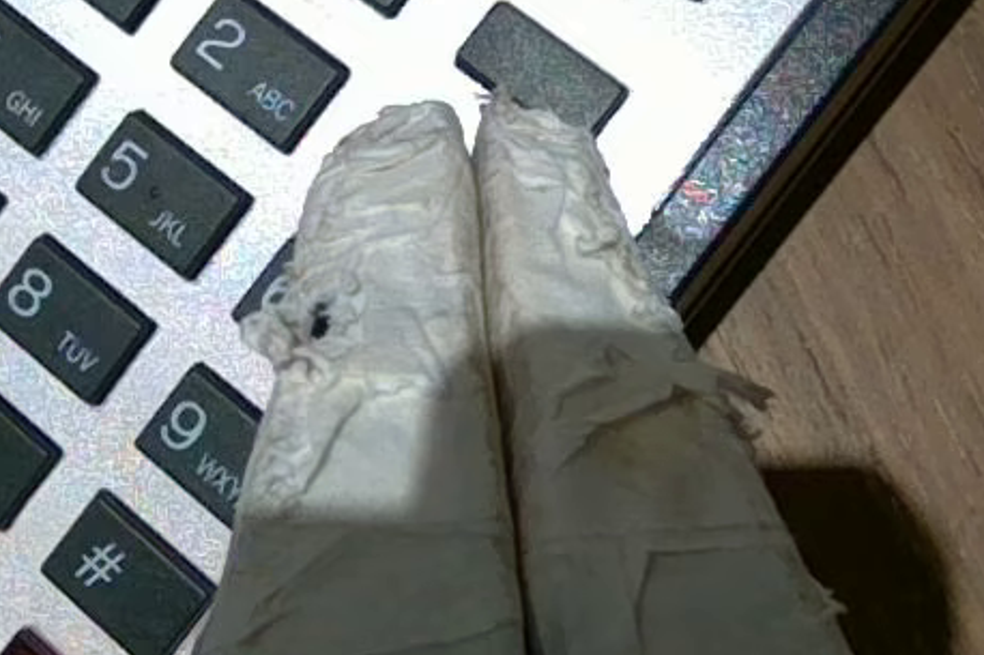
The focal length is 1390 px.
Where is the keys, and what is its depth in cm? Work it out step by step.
Pixel: (138, 194)
Edges: (104, 146), (223, 241)
Apparent size = sqrt((223 - 104)^2 + (241 - 146)^2) = 152 px
Actual size ≈ 1.5 cm
Distance = focal length * actual size / apparent size = 1390 * 1.5 / 152 = 13.7 cm
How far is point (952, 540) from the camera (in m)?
0.16
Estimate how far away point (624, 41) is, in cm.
12.8
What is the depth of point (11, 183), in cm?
14.0
